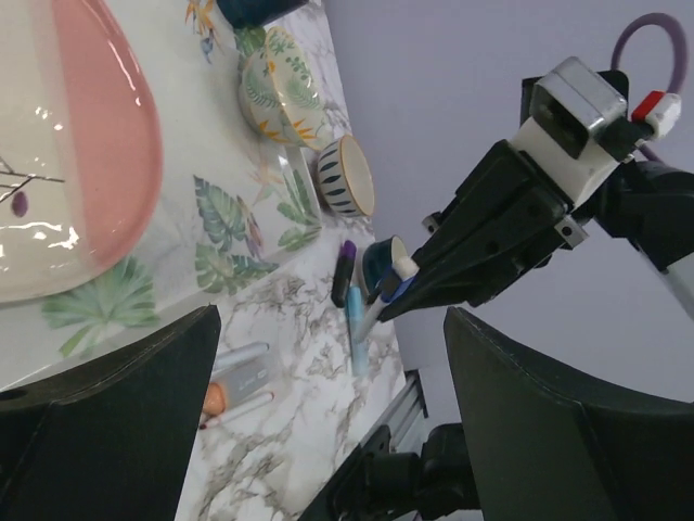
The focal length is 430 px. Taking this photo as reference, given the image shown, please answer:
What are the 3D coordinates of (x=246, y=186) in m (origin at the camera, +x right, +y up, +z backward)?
(-0.097, 0.075, -0.399)

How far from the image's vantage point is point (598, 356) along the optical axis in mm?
674

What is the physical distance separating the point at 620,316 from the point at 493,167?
54.2 centimetres

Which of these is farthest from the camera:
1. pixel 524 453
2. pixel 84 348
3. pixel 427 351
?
pixel 427 351

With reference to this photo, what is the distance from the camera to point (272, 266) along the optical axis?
0.391 m

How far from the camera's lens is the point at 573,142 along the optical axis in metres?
0.235

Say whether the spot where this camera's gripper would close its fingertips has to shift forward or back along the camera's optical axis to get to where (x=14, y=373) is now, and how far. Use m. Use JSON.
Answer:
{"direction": "forward", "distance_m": 0.044}

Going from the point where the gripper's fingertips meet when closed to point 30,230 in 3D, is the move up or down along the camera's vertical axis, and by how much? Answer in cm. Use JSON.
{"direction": "up", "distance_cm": 3.6}

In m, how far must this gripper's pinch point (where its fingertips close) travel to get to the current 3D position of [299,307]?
0.314

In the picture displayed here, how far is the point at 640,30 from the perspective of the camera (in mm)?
626

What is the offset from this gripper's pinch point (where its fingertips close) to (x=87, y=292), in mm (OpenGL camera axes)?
(-138, 4, -83)

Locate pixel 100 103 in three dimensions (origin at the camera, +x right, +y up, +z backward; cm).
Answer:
(-14.9, 9.6, -25.0)

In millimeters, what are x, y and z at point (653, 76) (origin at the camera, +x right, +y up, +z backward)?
(449, 280, -621)

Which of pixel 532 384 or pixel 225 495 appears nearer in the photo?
pixel 532 384

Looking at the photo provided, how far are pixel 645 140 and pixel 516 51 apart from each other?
584 mm

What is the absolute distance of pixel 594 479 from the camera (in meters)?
0.061

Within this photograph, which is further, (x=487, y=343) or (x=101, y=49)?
(x=101, y=49)

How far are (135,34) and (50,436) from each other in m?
0.322

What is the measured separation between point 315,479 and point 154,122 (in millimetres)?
348

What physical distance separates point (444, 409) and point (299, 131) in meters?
0.572

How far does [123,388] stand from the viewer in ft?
0.288

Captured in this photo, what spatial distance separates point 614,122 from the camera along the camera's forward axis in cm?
21.5

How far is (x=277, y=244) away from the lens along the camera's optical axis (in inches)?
17.05

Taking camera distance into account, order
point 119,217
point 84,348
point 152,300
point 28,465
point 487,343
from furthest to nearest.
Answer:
point 152,300, point 119,217, point 84,348, point 487,343, point 28,465

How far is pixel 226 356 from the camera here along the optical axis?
32.9 centimetres

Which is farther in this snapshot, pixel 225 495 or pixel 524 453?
pixel 225 495

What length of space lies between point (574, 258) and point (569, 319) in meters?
0.099
